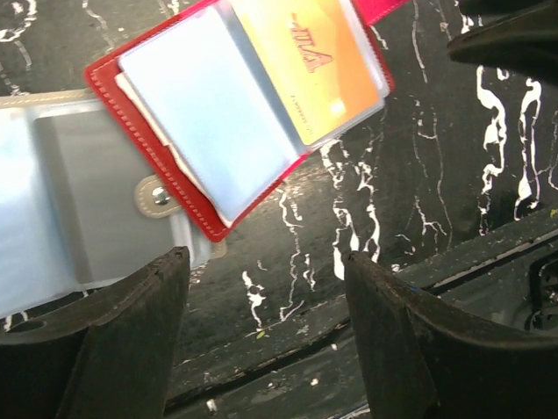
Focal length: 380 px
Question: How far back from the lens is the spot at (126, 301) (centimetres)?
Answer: 9.0

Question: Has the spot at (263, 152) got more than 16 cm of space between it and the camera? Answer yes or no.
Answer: Yes.

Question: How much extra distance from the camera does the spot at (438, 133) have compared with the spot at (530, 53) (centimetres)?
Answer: 12.5

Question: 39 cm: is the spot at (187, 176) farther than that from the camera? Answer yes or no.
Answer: No.

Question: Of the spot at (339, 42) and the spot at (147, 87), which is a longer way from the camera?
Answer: spot at (339, 42)

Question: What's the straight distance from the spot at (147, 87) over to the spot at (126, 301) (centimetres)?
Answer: 11.5

